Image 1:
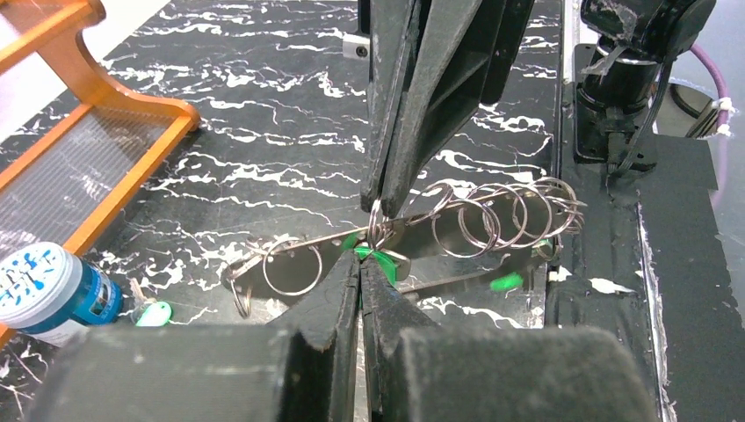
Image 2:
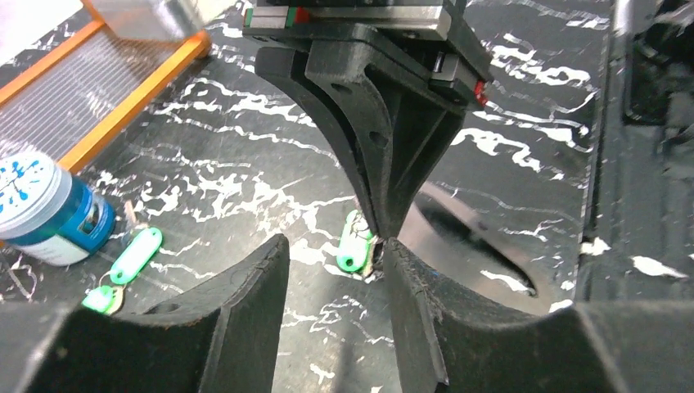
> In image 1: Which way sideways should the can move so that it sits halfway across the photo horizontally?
right
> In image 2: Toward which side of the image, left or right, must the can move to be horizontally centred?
right
